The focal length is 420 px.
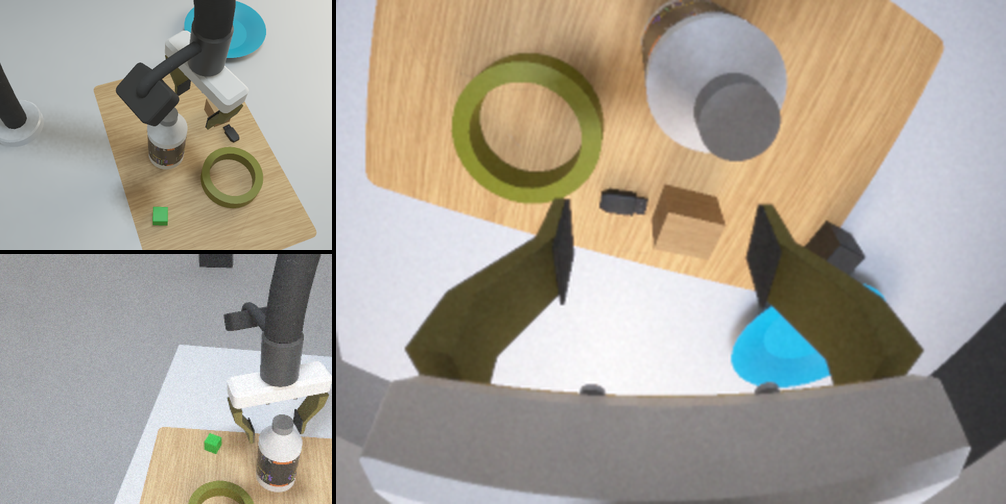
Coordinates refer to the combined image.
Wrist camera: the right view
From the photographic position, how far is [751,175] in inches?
12.08

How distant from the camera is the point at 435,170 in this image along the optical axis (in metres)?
0.279

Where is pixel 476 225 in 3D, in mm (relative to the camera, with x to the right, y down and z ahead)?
(-159, -19, 316)

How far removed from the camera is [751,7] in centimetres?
22.5

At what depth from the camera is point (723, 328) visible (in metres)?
0.420

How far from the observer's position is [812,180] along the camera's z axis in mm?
314

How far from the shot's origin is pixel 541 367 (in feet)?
1.469

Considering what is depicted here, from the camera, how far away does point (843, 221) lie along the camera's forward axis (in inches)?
13.55

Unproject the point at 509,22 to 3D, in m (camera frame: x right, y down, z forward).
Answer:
(-0.100, -0.141, 0.217)

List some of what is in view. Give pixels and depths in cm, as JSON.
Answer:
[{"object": "bottle", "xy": [704, 60], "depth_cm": 14.5}, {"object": "plug", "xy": [623, 201], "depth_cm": 30.1}, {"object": "cube", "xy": [836, 247], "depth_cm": 31.9}, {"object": "block", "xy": [686, 223], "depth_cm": 28.4}]

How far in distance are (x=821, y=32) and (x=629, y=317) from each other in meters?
0.298

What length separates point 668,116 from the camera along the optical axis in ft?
0.547

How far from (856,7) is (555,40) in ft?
0.665
